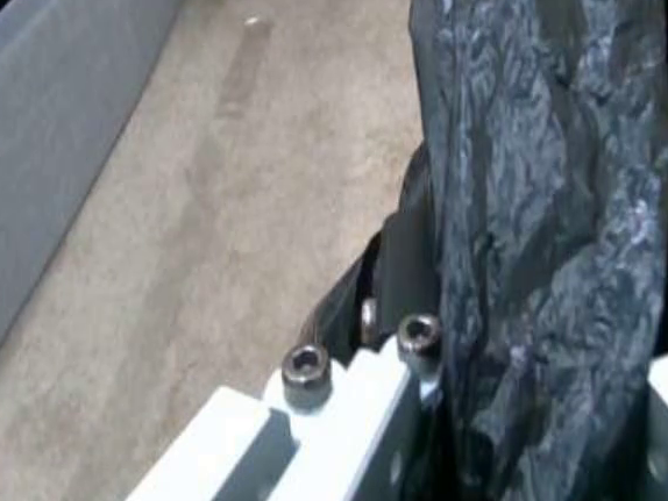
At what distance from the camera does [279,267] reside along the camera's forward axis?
639mm

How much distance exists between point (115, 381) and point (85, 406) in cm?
2.9

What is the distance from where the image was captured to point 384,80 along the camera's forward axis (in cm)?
81.9

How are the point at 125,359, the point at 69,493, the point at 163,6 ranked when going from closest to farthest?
the point at 69,493, the point at 125,359, the point at 163,6

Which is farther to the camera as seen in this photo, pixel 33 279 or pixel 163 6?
pixel 163 6

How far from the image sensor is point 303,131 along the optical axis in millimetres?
776

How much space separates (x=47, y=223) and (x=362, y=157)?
14.37 inches

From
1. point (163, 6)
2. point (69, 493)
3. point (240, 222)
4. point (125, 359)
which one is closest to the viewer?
point (69, 493)

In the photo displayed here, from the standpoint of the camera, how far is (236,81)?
87.6cm

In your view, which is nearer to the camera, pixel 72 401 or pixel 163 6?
pixel 72 401

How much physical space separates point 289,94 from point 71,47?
10.75 inches

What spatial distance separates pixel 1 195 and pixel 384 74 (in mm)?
480

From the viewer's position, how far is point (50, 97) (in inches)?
27.81

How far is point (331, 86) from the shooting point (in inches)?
32.74

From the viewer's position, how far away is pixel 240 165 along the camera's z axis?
0.757 meters

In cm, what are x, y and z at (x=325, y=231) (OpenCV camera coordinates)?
(-0.7, -1.6, 65.9)

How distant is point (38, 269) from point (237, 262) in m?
0.221

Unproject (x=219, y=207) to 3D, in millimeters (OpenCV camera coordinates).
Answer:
(-134, -40, 714)

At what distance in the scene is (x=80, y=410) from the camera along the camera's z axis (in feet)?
1.892

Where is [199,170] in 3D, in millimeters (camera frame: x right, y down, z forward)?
(-168, -78, 763)

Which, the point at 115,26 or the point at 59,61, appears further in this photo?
the point at 115,26

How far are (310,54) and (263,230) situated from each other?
304 millimetres

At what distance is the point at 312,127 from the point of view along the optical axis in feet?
2.561
